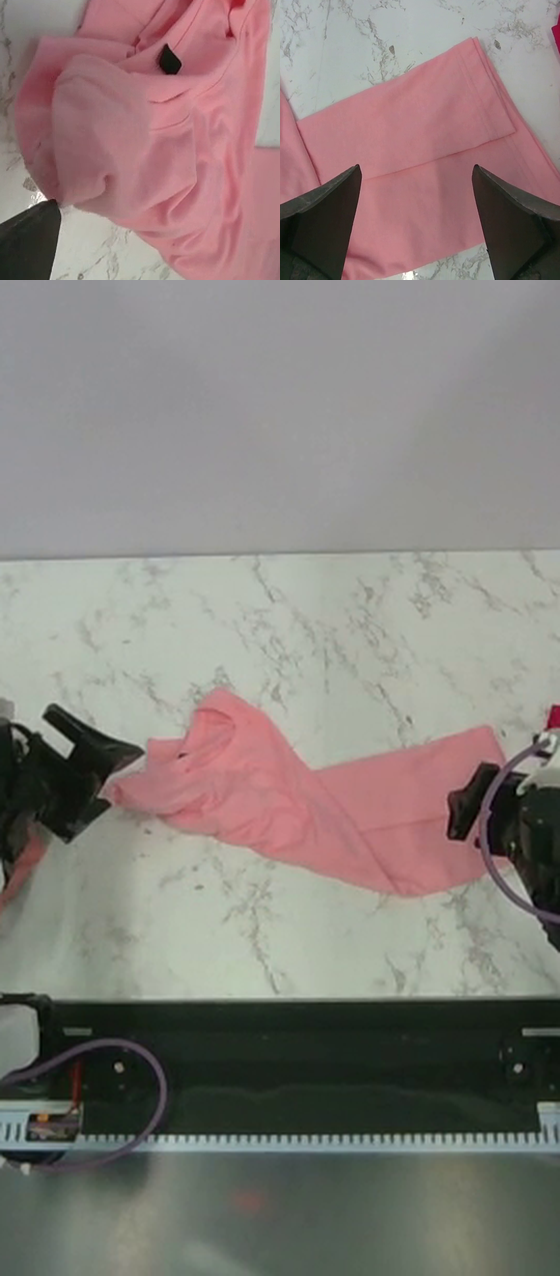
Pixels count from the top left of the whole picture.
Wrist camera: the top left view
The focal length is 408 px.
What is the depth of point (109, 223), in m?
0.279
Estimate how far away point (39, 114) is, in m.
0.189
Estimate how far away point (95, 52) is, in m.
0.219
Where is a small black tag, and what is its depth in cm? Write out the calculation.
Pixel: (169, 58)
Endpoints: (160, 52), (176, 74)
Size in the image = sqrt((176 - 160)^2 + (74 - 52)^2) = 27 px
Physical size ≈ 1.8 cm
Depth = focal length * physical size / size in the image = 408 * 1.8 / 27 = 27.2 cm
